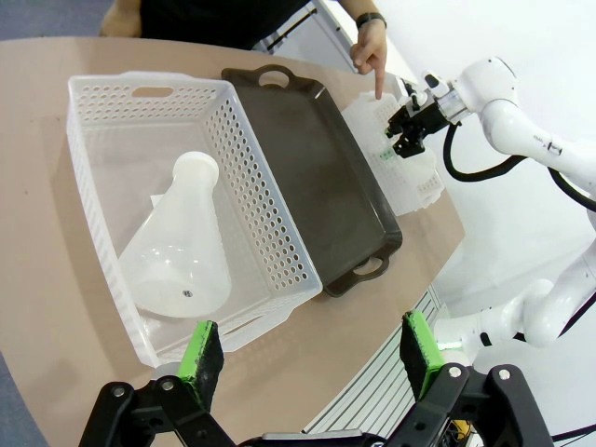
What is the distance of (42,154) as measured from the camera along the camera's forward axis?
27.6 centimetres

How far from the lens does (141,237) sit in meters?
0.26

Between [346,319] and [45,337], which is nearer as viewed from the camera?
[45,337]

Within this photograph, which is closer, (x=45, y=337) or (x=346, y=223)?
(x=45, y=337)

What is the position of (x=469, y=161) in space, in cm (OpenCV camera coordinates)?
(84.6, -32.7, 148.9)

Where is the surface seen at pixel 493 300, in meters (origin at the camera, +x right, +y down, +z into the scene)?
(1.049, 0.387, 1.573)

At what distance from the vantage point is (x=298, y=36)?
2.02m

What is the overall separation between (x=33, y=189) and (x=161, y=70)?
260mm

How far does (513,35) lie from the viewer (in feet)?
3.75

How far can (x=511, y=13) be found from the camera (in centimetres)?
110.8

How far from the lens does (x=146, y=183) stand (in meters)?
0.35

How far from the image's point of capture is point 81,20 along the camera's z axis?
48.95 inches

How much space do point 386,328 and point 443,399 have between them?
0.51 m

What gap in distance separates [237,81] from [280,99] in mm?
100

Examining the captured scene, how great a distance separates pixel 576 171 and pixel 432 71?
3.935ft

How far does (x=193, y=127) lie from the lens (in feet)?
1.41

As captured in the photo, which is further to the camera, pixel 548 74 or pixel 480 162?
pixel 480 162

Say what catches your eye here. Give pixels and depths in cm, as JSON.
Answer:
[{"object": "table", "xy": [47, 308], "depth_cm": 23.8}]
